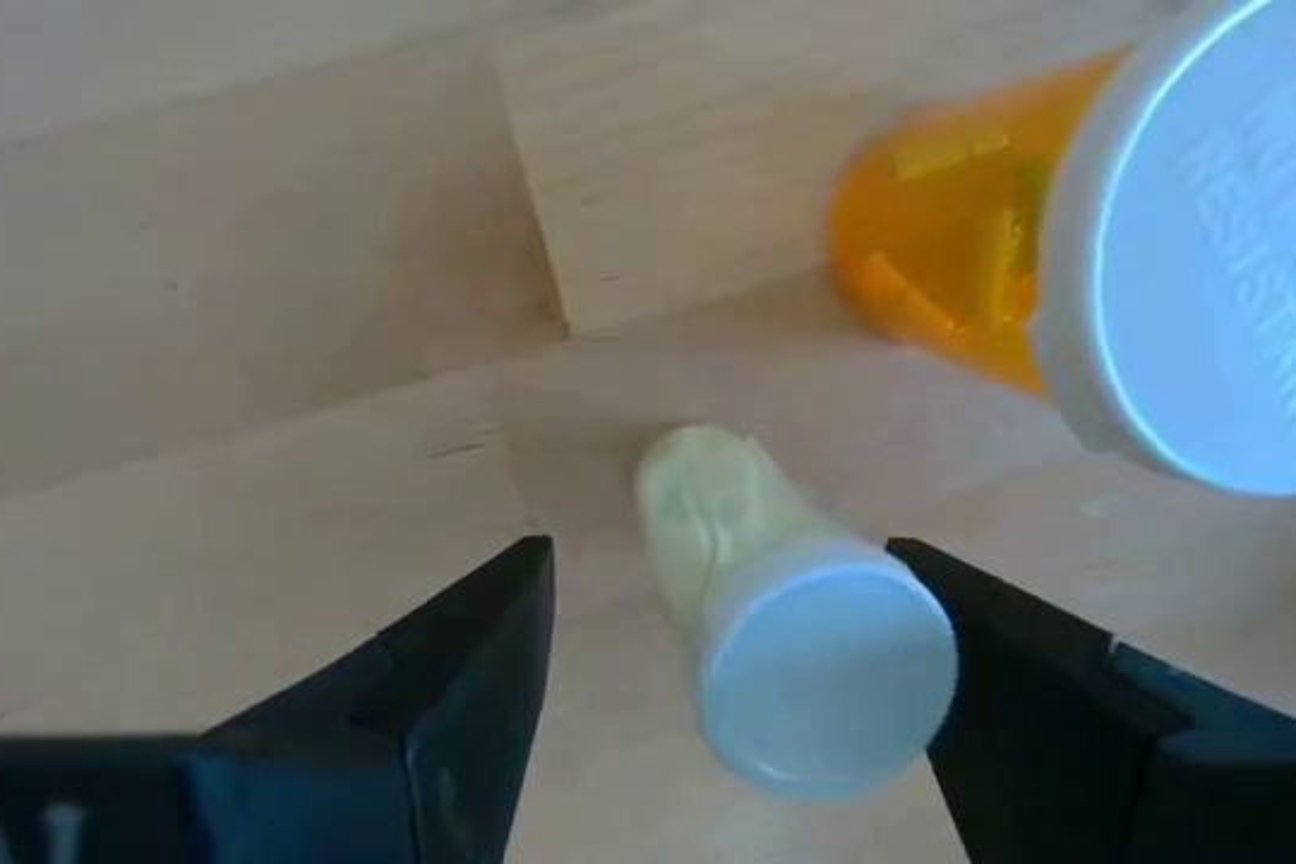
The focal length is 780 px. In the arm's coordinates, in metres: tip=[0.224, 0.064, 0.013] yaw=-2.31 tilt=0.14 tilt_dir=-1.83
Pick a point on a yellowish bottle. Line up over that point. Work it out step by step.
Yellowish bottle: at (783, 610)
Where the gripper would land: (732, 558)
Offset right in the picture ~ -0.003 m
Offset up in the picture ~ 0.014 m (measured parallel to the ground, though from here the point appears below the landing spot)
Picture right, in the arm's axes = (cos(yaw), sin(yaw)) = (cos(-2.31), sin(-2.31)) = (-0.674, -0.739)
Picture up, in the arm's axes = (-sin(yaw), cos(yaw)) = (0.739, -0.674)
Move = offset right * picture right + offset up * picture up = -0.003 * (-0.674, -0.739) + 0.014 * (0.739, -0.674) = (0.012, -0.007) m
New position = tip + move = (0.224, 0.064) + (0.012, -0.007) = (0.236, 0.057) m
Length of the move = sqrt(0.012**2 + (-0.007)**2) = 0.014 m
Lined up before the move (within 0.02 m)? 0.014 < 0.02, so yes
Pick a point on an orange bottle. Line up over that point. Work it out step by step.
Orange bottle: at (1090, 241)
Where the gripper would land: (732, 558)
Offset right in the picture ~ 0.019 m
Offset up in the picture ~ 0.046 m
Picture right, in the arm's axes = (cos(yaw), sin(yaw)) = (cos(-2.31), sin(-2.31)) = (-0.674, -0.739)
Picture up, in the arm's axes = (-sin(yaw), cos(yaw)) = (0.739, -0.674)
Move = offset right * picture right + offset up * picture up = 0.019 * (-0.674, -0.739) + 0.046 * (0.739, -0.674) = (0.021, -0.045) m
New position = tip + move = (0.224, 0.064) + (0.021, -0.045) = (0.245, 0.019) m
Length of the move = sqrt(0.021**2 + (-0.045)**2) = 0.050 m
Lined up before the move (within 0.02 m)? 0.050 >= 0.02, so no
